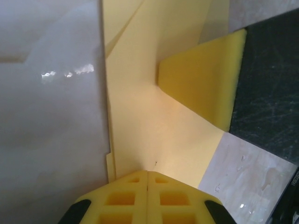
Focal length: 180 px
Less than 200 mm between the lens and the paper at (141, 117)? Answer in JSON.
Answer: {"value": true}
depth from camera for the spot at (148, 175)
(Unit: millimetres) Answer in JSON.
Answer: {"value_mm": 84}
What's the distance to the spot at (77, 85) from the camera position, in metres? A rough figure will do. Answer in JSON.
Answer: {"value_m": 0.07}
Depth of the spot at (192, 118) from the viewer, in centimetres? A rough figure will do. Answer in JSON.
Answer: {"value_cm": 11}
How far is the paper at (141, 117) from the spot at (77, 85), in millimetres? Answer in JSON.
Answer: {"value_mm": 33}
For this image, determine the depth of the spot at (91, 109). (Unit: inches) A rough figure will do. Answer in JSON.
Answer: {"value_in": 3}
